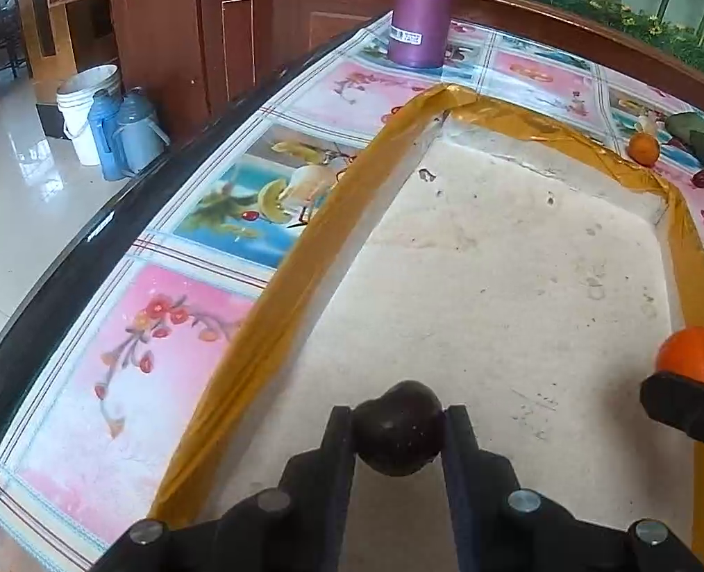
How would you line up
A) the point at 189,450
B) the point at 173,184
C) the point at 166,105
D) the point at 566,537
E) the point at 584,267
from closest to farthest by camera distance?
the point at 566,537
the point at 189,450
the point at 584,267
the point at 173,184
the point at 166,105

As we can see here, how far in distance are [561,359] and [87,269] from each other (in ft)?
0.80

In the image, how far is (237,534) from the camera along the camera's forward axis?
67 mm

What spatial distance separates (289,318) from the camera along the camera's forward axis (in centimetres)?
15.4

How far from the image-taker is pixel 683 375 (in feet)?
0.36

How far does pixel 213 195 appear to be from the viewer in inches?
9.40

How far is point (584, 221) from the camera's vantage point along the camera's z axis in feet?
0.80

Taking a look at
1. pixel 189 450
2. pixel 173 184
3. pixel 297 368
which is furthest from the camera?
pixel 173 184

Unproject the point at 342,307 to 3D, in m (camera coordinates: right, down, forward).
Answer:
(-0.004, 0.009, 0.190)

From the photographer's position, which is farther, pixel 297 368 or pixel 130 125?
pixel 130 125

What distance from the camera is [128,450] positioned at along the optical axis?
0.14 m

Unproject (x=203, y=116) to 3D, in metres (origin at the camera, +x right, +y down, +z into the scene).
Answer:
(-0.532, -0.598, 1.362)

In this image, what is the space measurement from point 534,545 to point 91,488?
156mm

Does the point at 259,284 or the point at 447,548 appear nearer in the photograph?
the point at 447,548

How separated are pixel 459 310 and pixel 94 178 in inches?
69.60

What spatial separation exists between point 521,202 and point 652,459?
0.17 meters

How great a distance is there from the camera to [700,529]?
10.4 centimetres

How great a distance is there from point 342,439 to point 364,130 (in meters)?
0.26

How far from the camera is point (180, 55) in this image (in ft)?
3.98

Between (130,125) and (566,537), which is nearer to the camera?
(566,537)

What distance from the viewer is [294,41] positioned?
124.1 cm

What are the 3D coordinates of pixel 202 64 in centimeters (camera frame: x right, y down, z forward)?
(-51.2, -73.5, 122.6)

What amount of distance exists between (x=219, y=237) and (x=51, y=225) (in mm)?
1552
